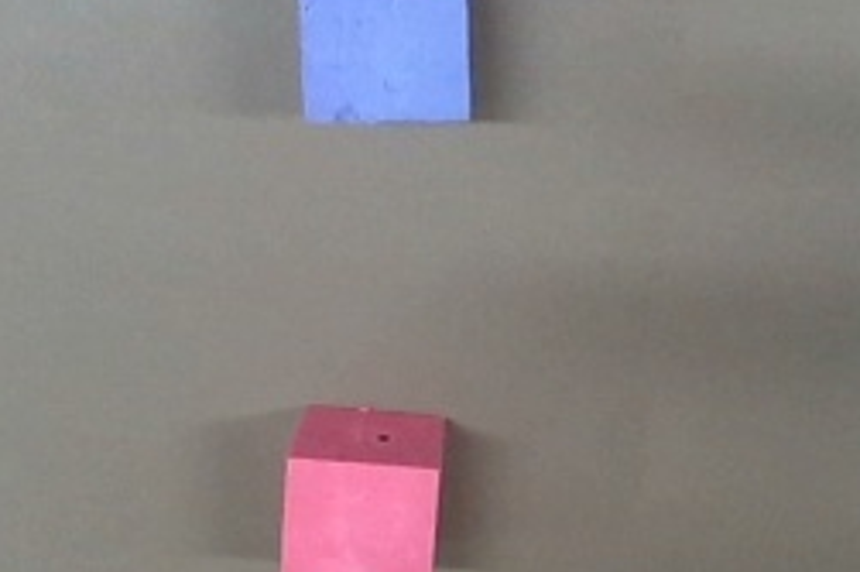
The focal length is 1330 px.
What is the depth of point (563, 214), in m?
0.561
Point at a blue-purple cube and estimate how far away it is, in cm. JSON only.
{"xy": [385, 29], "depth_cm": 48.7}
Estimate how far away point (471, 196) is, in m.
0.559
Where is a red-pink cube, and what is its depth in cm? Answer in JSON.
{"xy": [361, 515], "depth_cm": 52.1}
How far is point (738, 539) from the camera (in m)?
0.586
